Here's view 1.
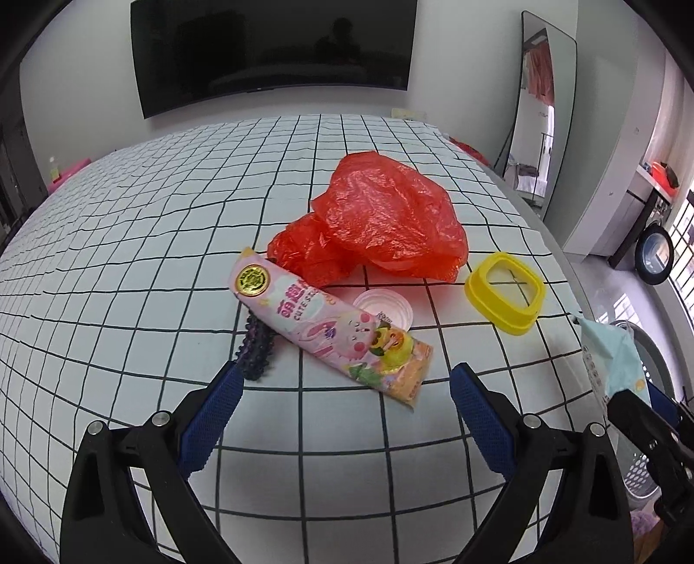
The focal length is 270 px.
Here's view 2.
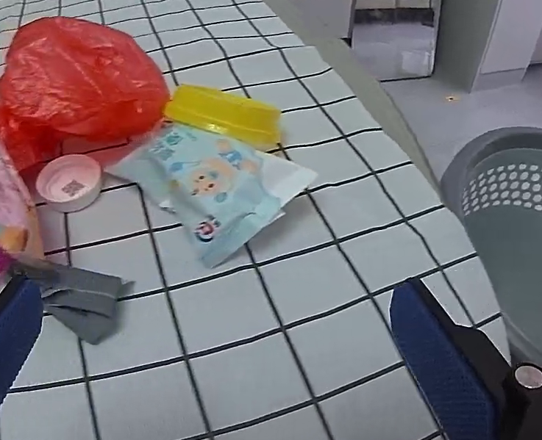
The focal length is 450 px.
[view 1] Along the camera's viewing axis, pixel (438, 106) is 1084 millimetres out.
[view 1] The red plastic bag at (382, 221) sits 131 millimetres from the camera.
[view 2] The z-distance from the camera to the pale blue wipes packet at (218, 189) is 224 millimetres.
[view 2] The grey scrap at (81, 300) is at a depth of 195 millimetres.
